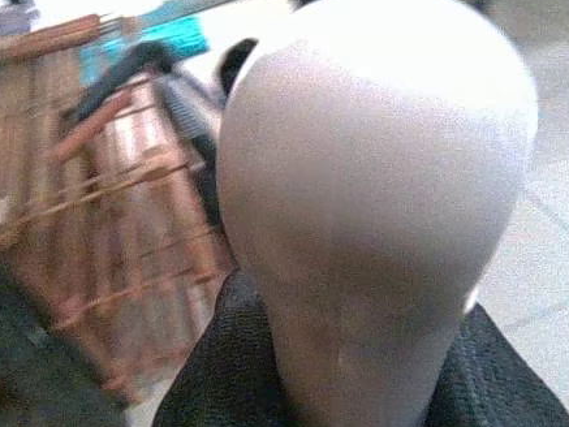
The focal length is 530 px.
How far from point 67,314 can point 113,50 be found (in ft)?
1.542

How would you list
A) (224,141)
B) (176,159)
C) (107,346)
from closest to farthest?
(224,141), (176,159), (107,346)

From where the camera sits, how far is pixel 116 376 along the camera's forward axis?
84.2cm

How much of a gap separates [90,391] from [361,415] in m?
0.830

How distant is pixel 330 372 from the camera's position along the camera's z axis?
0.185 ft

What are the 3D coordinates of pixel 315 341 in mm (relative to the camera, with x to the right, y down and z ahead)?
(3, 13, 55)

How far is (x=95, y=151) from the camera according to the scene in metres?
0.707

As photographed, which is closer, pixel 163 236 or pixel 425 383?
pixel 425 383

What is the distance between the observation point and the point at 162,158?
0.645 meters

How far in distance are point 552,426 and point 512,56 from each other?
4.0 centimetres

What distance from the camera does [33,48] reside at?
95.8cm

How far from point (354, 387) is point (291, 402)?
0.035 ft

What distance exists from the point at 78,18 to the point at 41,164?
42.0cm

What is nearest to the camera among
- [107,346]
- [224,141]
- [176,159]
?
[224,141]

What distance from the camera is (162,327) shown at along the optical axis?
0.983 metres

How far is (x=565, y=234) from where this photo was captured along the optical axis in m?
0.993

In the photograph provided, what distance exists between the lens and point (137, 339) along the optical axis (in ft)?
3.132

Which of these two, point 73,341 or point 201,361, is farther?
point 73,341

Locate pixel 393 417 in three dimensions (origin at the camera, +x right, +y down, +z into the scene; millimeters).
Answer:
(12, 23, 60)

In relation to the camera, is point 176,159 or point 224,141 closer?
point 224,141

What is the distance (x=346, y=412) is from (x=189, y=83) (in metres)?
0.898

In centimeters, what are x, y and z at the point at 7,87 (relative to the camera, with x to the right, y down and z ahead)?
(-46.1, -20.9, 90.9)

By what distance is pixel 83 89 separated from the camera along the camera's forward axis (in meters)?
0.838
